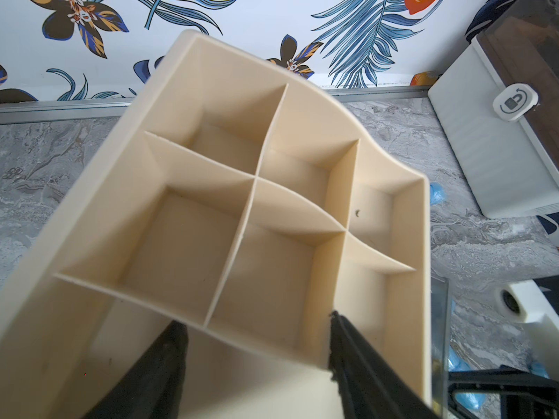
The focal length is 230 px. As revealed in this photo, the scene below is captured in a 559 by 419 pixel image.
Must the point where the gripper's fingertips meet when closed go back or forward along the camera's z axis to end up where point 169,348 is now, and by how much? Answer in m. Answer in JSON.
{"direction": "back", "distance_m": 0.020}

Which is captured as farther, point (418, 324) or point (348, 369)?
point (418, 324)

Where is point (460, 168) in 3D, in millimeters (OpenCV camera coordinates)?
(380, -83, 528)

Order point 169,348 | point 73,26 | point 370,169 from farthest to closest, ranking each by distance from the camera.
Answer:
point 73,26, point 370,169, point 169,348

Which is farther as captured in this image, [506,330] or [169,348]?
[506,330]

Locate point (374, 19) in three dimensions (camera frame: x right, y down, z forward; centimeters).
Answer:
(17.3, -32.6, 42.9)

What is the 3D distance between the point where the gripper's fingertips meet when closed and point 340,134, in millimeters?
101

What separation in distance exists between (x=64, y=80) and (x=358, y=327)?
21.03 inches

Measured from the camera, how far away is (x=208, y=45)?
10.8cm

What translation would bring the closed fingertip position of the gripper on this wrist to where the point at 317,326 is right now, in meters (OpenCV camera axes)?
(0.025, 0.005, 0.016)

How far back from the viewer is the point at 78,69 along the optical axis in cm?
35.0

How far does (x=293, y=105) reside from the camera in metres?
0.12

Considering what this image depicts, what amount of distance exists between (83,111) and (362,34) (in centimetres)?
52.7

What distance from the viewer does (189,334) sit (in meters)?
0.11

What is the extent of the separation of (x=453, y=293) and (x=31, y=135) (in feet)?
2.37

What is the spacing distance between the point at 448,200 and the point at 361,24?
35.4cm

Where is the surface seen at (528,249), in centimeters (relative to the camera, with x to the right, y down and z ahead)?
(47.4, 7.0, 49.6)

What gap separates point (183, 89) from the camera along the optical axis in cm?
11.0

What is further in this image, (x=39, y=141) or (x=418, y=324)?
(x=39, y=141)

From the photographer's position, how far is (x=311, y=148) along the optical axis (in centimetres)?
14.4

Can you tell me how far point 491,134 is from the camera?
0.46 meters

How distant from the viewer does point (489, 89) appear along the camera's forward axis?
456mm

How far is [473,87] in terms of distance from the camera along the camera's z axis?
1.584 feet

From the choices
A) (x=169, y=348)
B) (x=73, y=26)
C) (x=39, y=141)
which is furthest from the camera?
(x=39, y=141)

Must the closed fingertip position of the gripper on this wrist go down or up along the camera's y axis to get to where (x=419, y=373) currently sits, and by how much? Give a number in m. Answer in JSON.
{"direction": "down", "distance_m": 0.026}

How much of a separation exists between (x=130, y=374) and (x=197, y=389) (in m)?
0.05

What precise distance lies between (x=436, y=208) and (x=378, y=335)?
42.1 centimetres
